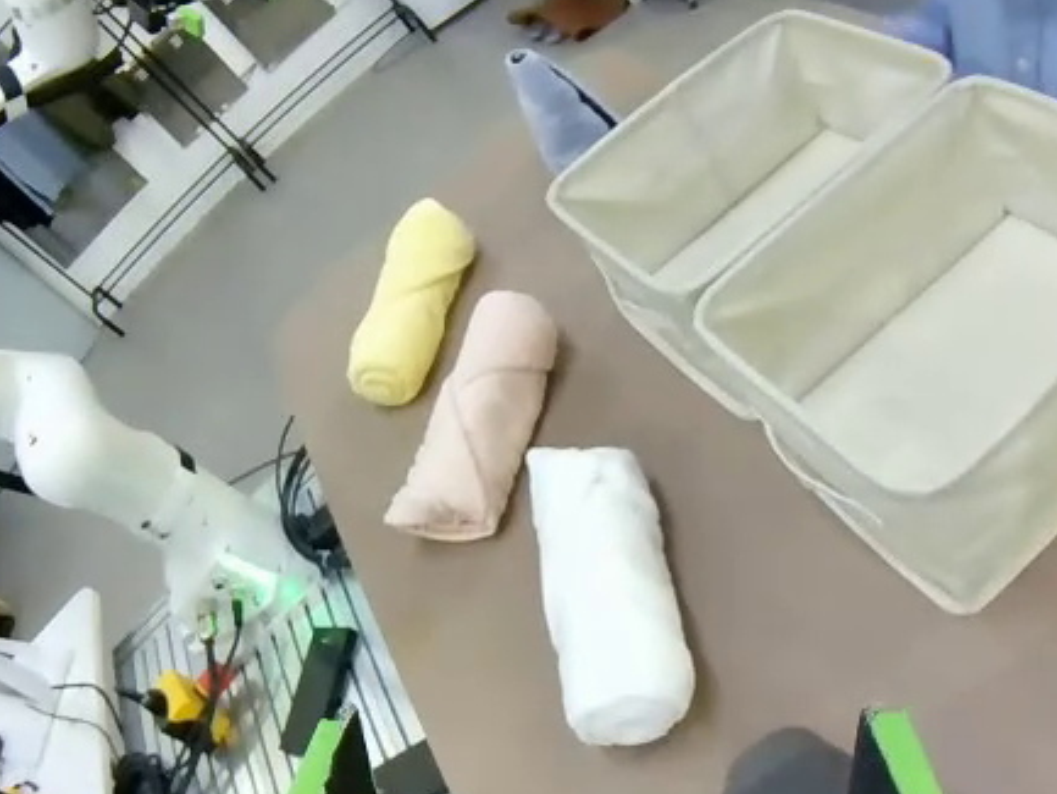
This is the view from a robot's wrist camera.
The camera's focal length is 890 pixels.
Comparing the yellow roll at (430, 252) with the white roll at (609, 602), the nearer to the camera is the white roll.
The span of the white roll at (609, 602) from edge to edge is 3.3 in.
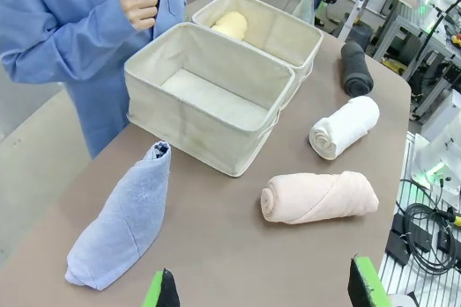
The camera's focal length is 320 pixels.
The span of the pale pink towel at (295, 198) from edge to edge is 3.3 in.
